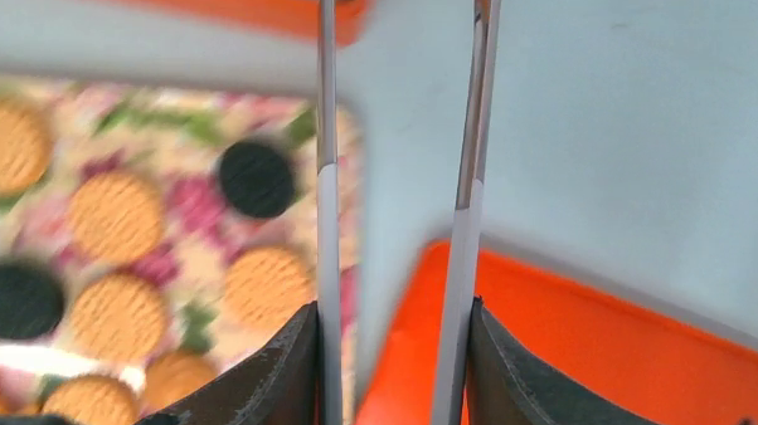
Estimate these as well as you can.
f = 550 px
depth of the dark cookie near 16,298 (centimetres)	28.1
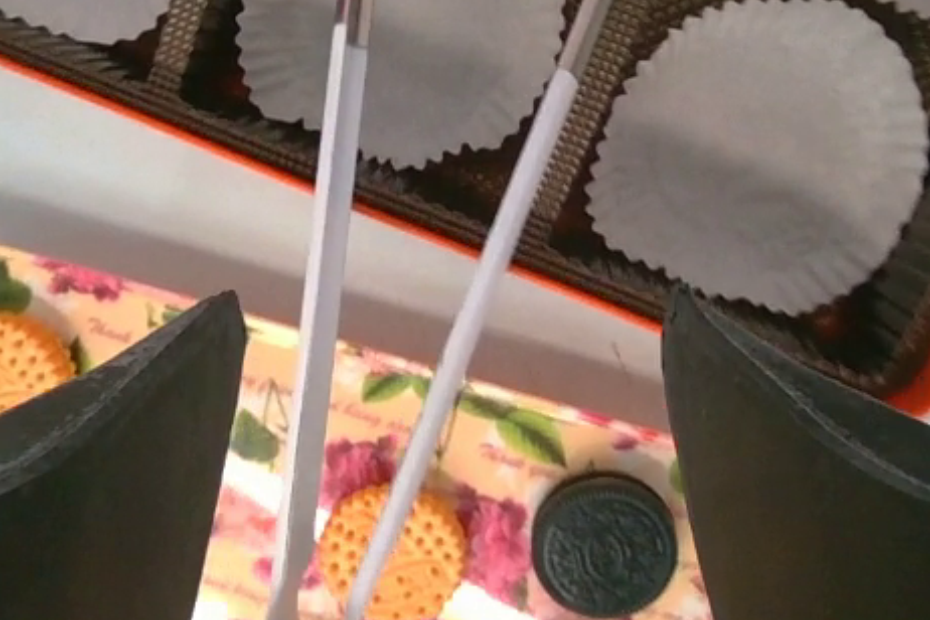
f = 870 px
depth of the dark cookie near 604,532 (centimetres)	27.0
